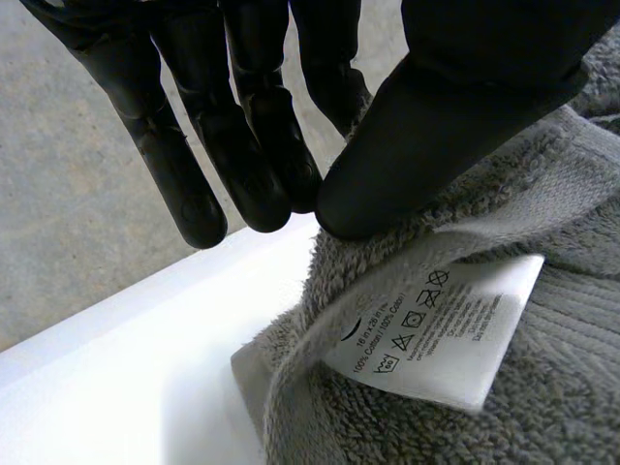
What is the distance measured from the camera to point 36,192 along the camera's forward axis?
1.508ft

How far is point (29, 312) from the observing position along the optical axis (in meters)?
0.471

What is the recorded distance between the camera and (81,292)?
0.492 meters

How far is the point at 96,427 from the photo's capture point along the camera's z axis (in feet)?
0.901

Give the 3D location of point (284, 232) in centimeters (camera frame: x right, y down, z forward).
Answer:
(-3.5, -0.4, 49.7)

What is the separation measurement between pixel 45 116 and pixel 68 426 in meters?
0.362

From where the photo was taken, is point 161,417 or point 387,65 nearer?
point 161,417

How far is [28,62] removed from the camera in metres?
0.442

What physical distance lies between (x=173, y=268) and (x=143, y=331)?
14.5 centimetres

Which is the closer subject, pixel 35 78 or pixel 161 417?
pixel 161 417

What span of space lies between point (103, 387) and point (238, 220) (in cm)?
29.9

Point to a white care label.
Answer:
(436, 330)

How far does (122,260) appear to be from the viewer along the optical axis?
0.508 meters

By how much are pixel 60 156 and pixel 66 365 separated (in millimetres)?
256

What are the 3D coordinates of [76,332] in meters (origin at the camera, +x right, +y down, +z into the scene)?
(-0.270, 0.112, 0.434)

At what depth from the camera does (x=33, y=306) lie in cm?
47.2

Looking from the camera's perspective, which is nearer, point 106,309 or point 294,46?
point 106,309

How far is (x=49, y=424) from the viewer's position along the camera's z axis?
0.961 feet
